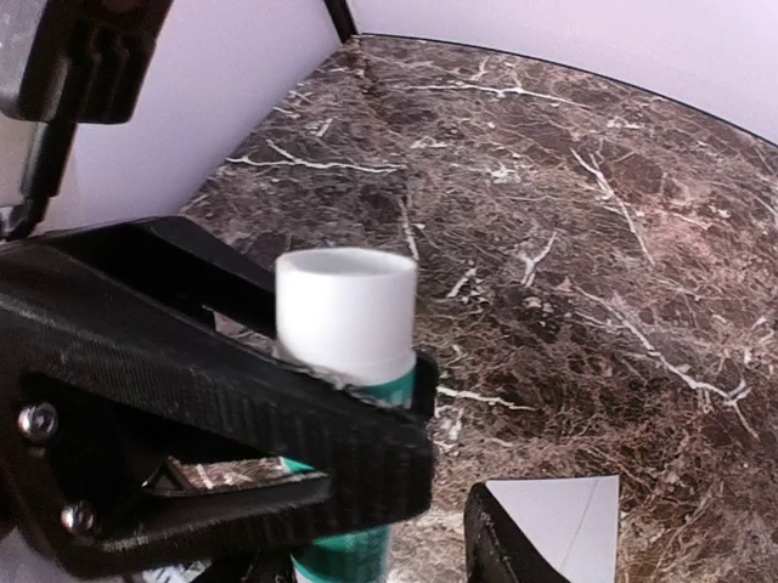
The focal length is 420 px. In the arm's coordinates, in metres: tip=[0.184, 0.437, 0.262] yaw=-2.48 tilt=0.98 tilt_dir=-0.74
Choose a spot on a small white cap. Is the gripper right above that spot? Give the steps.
Small white cap: pixel (347, 298)
Going straight down, the gripper lands at: (379, 503)
Gap right in the picture ≈ 0.011 m, ignoring height (the point only appears left of the landing spot because of the viewpoint)
Gap up in the picture ≈ 0.027 m
Picture right, in the arm's axes = (cos(yaw), sin(yaw)) = (cos(-2.48), sin(-2.48)) = (-0.789, -0.614)
Picture up, in the arm's axes = (-sin(yaw), cos(yaw)) = (0.614, -0.789)
Move = gap right × picture right + gap up × picture up = 0.011 × (-0.789, -0.614) + 0.027 × (0.614, -0.789) = (0.008, -0.028) m
New position = tip + move = (0.184, 0.437) + (0.008, -0.028) = (0.192, 0.409) m
Length of the move = √(0.008² + (-0.028)²) = 0.029 m
Lined up (within 0.02 m)? 0.029 ≥ 0.02, so no
